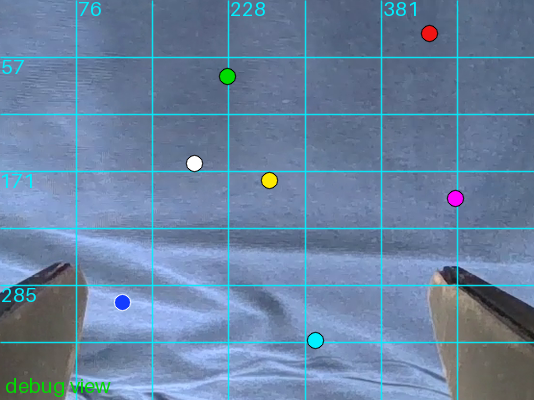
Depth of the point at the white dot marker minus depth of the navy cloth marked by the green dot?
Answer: 2.2 centimetres
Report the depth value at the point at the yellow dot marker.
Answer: 15.1 centimetres
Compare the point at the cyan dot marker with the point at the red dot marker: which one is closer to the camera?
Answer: the point at the red dot marker
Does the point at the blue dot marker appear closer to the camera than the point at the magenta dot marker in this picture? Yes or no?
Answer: no
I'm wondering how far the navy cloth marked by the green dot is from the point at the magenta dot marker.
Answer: 6.2 centimetres
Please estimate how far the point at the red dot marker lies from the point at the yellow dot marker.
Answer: 5.3 centimetres
